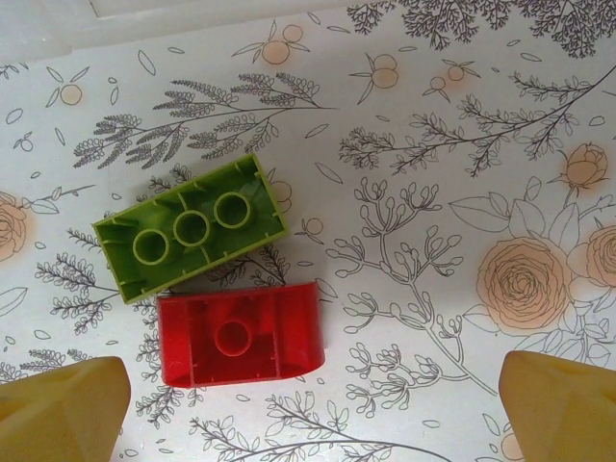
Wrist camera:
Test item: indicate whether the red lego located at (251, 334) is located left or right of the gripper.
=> Left.
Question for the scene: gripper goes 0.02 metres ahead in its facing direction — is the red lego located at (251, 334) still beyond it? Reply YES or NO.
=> YES.
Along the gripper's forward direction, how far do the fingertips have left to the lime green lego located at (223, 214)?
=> About 60 millimetres.
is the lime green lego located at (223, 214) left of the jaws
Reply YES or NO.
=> YES.
